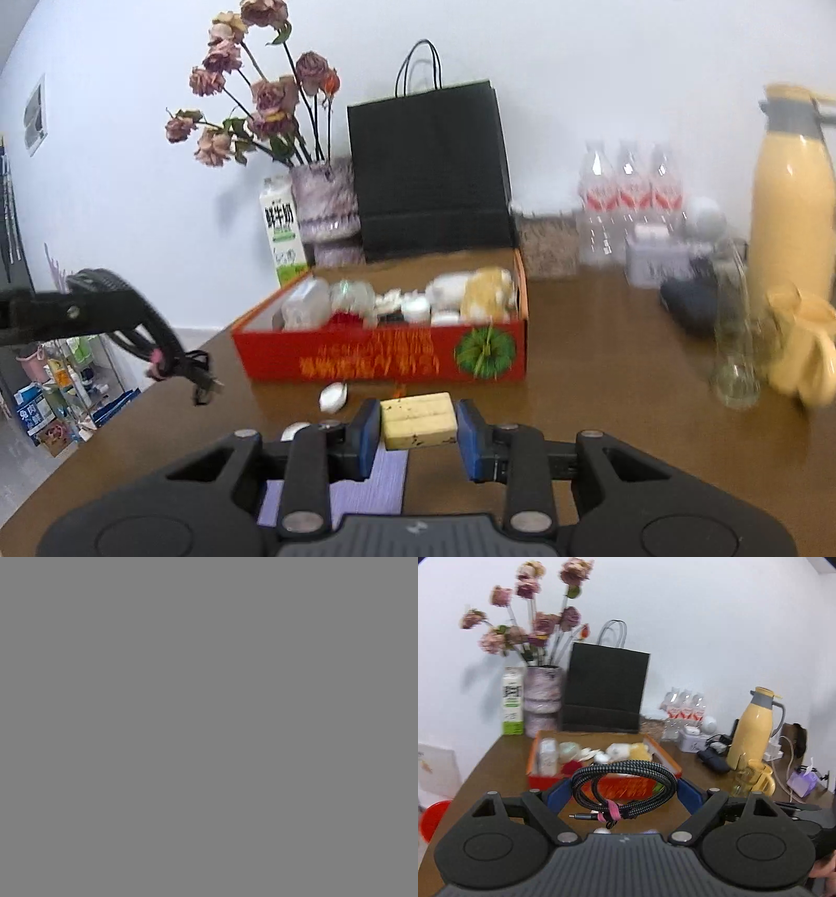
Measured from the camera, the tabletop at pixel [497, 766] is 0.42 meters away.
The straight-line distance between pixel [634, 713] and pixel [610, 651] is 0.22 meters.
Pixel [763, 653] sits 0.77 meters from the camera.
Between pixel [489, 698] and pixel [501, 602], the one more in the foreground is pixel [501, 602].
